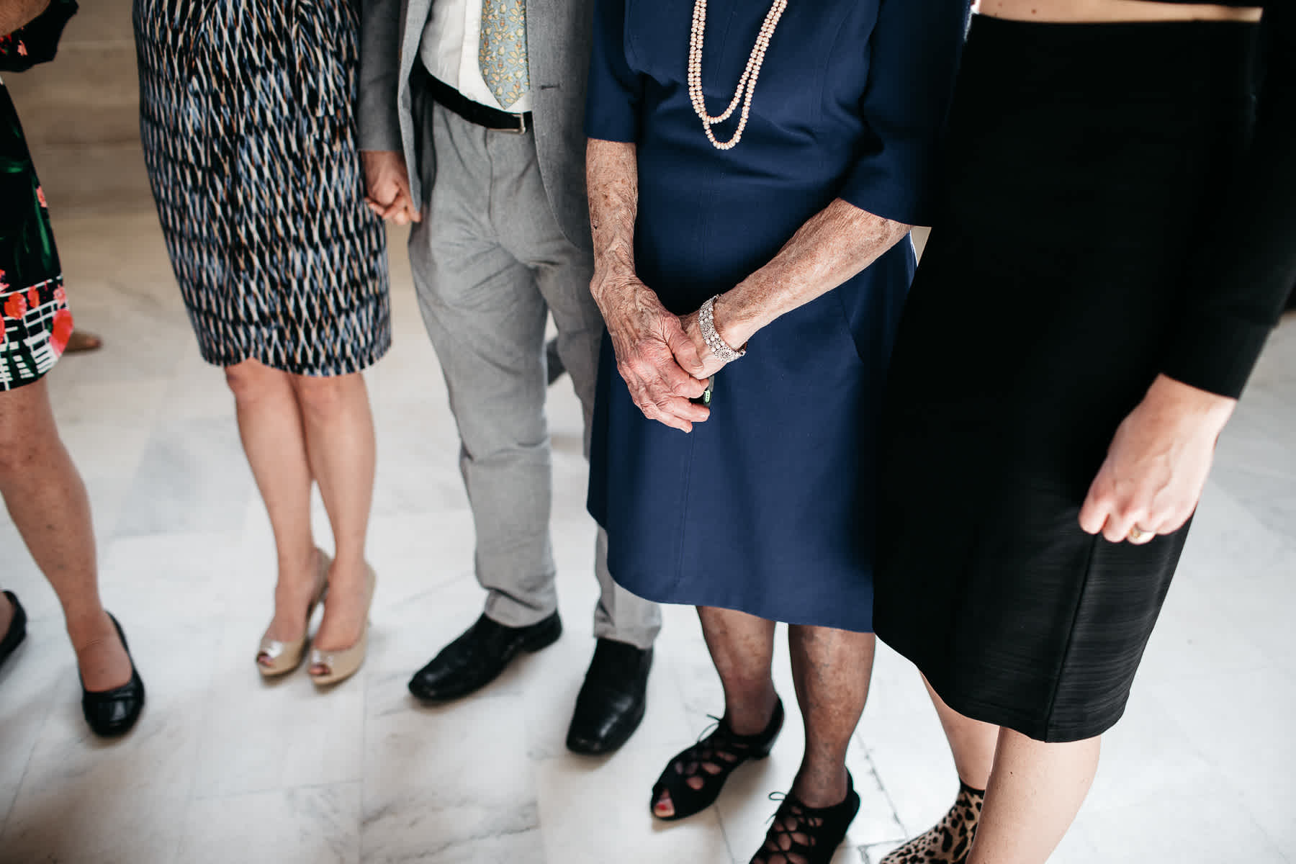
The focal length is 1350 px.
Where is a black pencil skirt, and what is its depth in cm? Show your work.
Location: (1045, 359)
Edge pixels: (978, 716), (1112, 27)
Size in the image = sqrt((1112 - 978)**2 + (716 - 27)**2) = 702 px
True size ~ 67.8 cm
Depth = focal length * true size / size in the image = 1350 * 67.8 / 702 = 130.4 cm
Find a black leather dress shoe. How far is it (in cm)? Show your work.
Location: (479, 657)
Edge pixels: (411, 692), (559, 618)
Size in the image = sqrt((559 - 411)**2 + (692 - 618)**2) = 165 px
True size ~ 25.5 cm
Depth = focal length * true size / size in the image = 1350 * 25.5 / 165 = 208.6 cm
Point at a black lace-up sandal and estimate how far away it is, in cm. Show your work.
Location: (712, 766)
Edge pixels: (652, 810), (782, 711)
Size in the image = sqrt((782 - 652)**2 + (810 - 711)**2) = 163 px
True size ~ 22.8 cm
Depth = focal length * true size / size in the image = 1350 * 22.8 / 163 = 188.8 cm
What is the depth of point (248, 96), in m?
1.74
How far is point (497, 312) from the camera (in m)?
1.89
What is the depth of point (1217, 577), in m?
2.31
